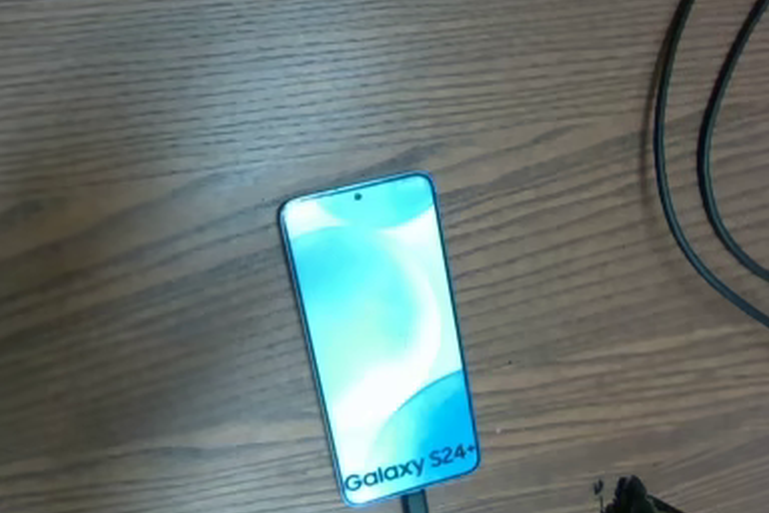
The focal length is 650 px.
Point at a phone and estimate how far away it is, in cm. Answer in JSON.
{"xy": [361, 229], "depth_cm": 30.5}
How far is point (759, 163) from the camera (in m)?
0.348
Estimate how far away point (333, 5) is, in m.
0.295
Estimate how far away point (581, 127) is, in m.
0.326
